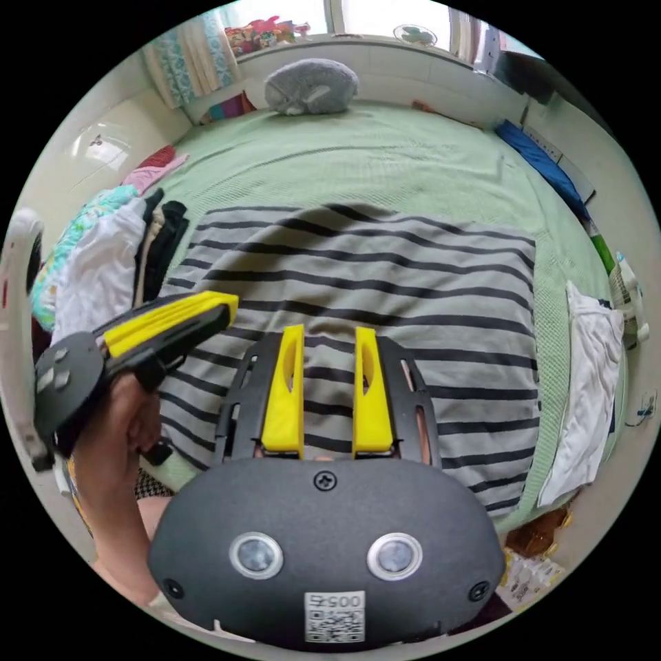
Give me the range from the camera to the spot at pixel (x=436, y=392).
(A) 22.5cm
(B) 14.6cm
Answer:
B
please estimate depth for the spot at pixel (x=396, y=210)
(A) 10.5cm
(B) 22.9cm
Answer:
B
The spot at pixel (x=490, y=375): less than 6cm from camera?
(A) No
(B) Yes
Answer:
A
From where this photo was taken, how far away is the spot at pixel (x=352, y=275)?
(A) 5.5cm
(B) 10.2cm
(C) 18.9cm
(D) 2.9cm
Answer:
C
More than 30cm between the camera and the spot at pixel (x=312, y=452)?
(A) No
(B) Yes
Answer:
A
